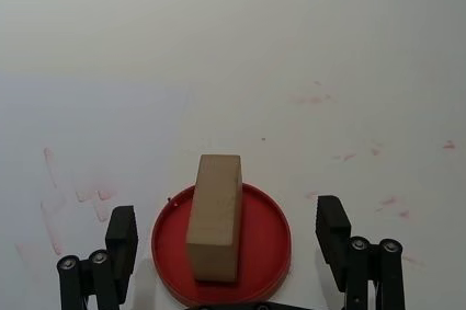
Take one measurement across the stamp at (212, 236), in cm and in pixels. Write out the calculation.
True size ≈ 5.7 cm
Edge pixels: (210, 281), (218, 154)
Apparent size = √((218 − 210)² + (281 − 154)²) = 127 px
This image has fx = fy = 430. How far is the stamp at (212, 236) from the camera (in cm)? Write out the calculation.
Depth = focal length × true size ÷ apparent size = 430 × 5.7 ÷ 127 = 19.3 cm
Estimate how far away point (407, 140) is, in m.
0.267
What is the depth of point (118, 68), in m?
0.322
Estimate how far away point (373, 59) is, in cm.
32.5
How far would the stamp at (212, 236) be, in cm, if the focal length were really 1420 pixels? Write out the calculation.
Depth = focal length × true size ÷ apparent size = 1420 × 5.7 ÷ 127 = 63.7 cm
